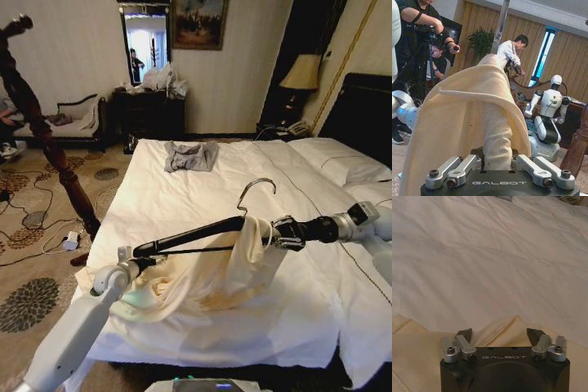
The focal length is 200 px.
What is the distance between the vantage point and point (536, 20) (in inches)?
182.59

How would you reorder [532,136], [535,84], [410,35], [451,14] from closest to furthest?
[410,35], [532,136], [451,14], [535,84]

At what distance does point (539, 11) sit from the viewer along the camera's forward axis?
4.347m

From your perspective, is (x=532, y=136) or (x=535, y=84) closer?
(x=532, y=136)

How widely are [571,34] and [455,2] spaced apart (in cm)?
294.0

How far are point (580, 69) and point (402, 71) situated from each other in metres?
4.680

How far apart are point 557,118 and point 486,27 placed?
10.098 feet

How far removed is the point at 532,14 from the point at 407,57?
133.45 inches

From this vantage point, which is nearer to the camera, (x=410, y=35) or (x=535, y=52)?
(x=410, y=35)

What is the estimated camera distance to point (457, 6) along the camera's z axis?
14.483ft

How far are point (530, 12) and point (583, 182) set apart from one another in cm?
350.9

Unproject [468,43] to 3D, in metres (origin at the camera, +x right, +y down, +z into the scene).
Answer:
(-0.551, -1.355, 4.986)

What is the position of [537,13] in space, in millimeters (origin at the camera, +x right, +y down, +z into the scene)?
(1024, -1820, 4359)

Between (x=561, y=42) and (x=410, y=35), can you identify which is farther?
(x=561, y=42)

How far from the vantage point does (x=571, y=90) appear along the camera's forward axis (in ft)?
17.426

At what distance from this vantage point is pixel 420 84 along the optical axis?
78.54 inches

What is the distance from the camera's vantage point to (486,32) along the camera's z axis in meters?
4.665

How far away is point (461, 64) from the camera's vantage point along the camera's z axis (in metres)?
5.071

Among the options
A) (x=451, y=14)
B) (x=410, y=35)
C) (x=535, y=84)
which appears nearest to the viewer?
(x=410, y=35)

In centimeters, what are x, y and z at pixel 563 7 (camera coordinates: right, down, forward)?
(147.6, -182.3, 408.9)

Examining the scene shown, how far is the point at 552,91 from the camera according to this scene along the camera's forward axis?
2.815m

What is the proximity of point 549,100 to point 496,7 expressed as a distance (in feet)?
9.610

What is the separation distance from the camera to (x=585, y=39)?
16.688ft
